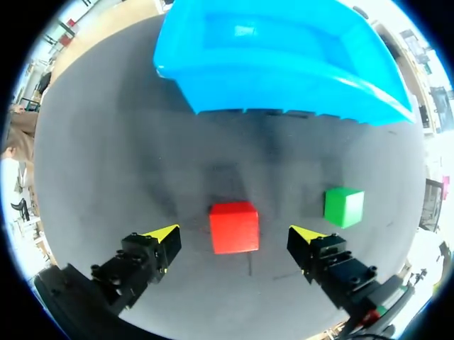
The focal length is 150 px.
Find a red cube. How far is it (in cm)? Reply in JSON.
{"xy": [234, 221], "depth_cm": 8.9}
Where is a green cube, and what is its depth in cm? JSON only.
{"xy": [344, 202], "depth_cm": 9.6}
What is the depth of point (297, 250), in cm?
7.6
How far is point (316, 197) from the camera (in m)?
0.120
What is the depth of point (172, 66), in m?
0.041
